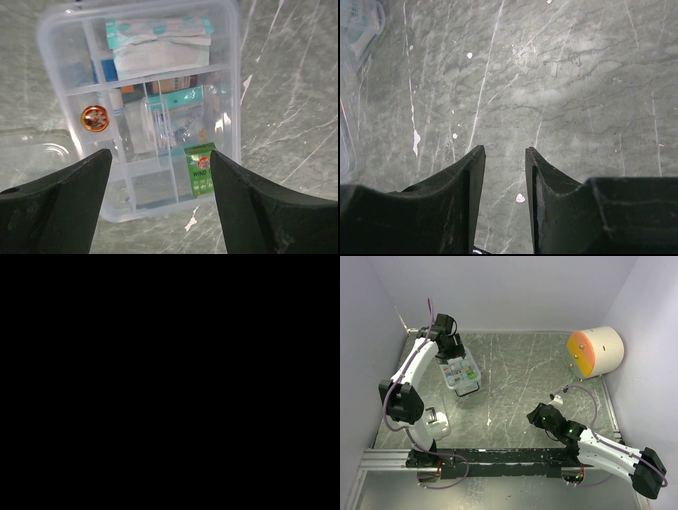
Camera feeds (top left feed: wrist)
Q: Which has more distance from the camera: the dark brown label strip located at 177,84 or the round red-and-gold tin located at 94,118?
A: dark brown label strip
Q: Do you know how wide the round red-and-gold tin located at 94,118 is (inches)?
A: 0.9
